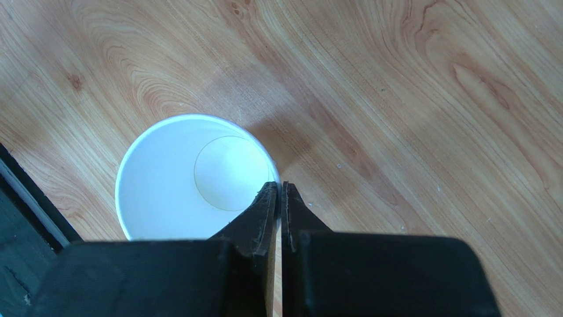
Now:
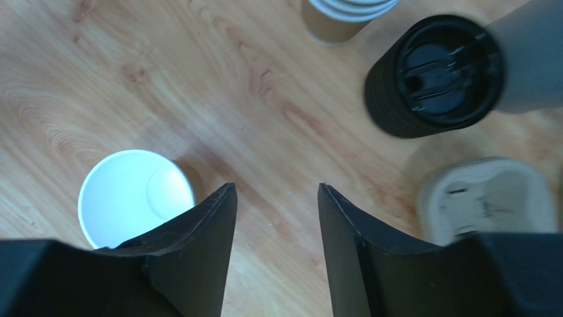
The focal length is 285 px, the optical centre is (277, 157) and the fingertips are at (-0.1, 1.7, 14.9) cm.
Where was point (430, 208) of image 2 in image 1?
out of view
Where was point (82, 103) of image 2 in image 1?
[171, 42]
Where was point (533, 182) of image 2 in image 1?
out of view
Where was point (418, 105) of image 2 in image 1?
out of view
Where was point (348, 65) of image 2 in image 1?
out of view
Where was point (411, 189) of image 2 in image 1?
out of view
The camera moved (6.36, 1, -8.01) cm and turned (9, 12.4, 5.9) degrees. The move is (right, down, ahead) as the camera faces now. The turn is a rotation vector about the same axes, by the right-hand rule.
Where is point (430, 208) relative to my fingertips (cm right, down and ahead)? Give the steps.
Match in image 1: out of view, so can't triangulate
Depth ≈ 24.7 cm
Right of the camera ≈ 13.4 cm
Down from the camera ≈ 4.5 cm
From the fingertips = (right, down, depth) - fingertips = (13.4, 4.5, 24.7) - (-0.1, 1.7, 14.9) = (13.5, 2.8, 9.8) cm
Between the fingers? no
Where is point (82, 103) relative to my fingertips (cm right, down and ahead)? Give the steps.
Match in image 1: (171, 42)
Lens distortion: small
Corrected for the turn = (171, 42) rotated by (-9, -12.4, -5.9) degrees = (91, 97)
Parallax in x = 91 - 82 = 9 px, too small to triangulate
Depth ≈ 30.2 cm
Right of the camera ≈ -21.0 cm
Down from the camera ≈ -5.8 cm
From the fingertips = (right, down, depth) - fingertips = (-21.0, -5.8, 30.2) - (-0.1, 1.7, 14.9) = (-20.9, -7.5, 15.3) cm
Between the fingers? no
